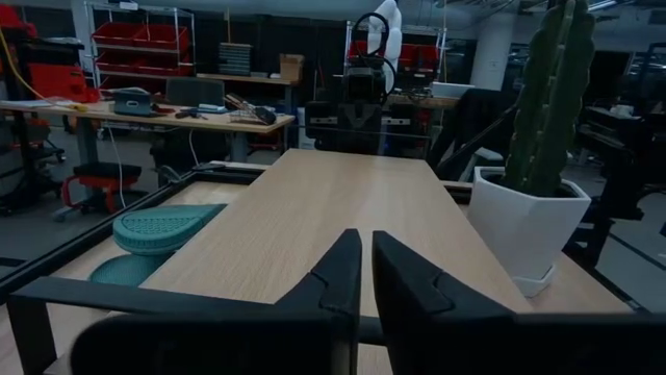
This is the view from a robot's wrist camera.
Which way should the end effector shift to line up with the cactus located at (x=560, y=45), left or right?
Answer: Right.
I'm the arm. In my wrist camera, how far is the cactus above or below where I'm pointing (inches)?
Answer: Up by 3.2 inches.
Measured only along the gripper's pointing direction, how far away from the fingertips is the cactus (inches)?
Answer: 12.5 inches.
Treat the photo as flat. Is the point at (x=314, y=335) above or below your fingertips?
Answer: Below.
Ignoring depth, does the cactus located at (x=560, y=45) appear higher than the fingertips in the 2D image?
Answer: Yes.
